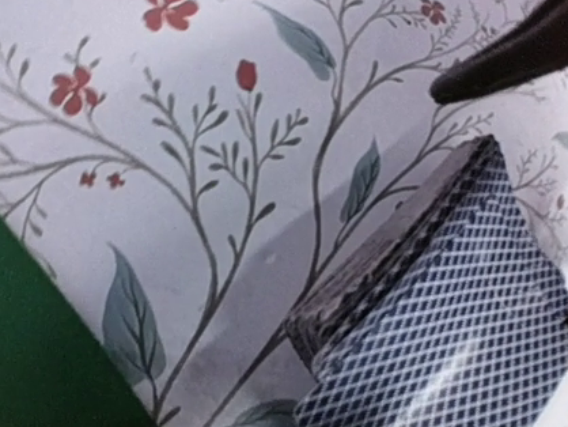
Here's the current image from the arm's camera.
> Taking the spot at pixel (6, 22) as the closer one, how much farther is the spot at pixel (275, 6)? Report lengths in cm. Tell me briefly.
My estimate is 3.5 cm.
> Taking the spot at pixel (174, 386) as the closer one, how much farther is the spot at pixel (480, 162)? Report lengths in cm. Tell me briefly.
My estimate is 2.0 cm.
> how far away is the spot at pixel (555, 219) from the camera in this shot
Report lengths in cm. Tell me briefly.
I'd estimate 17.7 cm.
> distance from camera to the spot at pixel (474, 288)? Report lengths in cm. Tell me briefly.
Close to 11.3 cm.
> Compute the norm of the vector from the spot at pixel (245, 22) to the spot at pixel (480, 162). Report lengths in cm. Tell me briefly.
About 7.8 cm.
> If I'm looking through this camera, how far away is the spot at pixel (245, 22)? Report lengths in cm. Tell me briefly.
Approximately 12.6 cm.
